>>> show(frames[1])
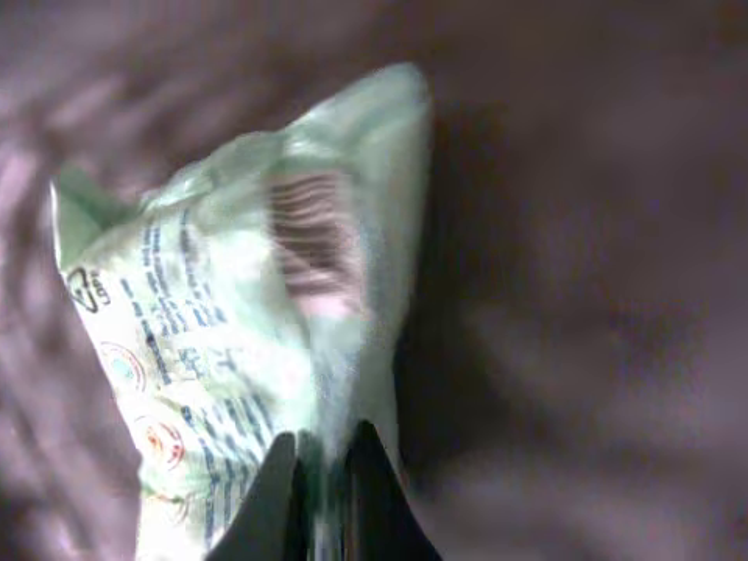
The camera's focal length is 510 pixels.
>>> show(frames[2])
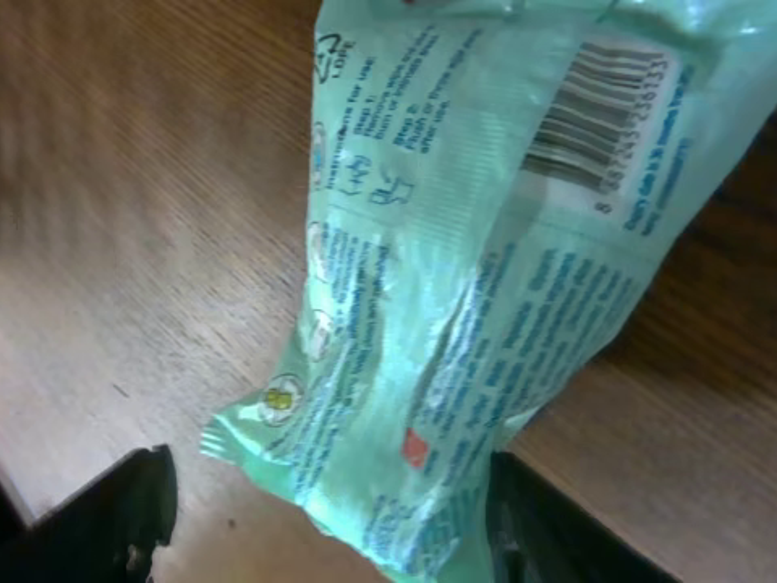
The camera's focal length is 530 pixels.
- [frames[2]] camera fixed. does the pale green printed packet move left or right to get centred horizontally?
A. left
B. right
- A.
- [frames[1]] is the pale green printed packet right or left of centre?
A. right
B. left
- B.
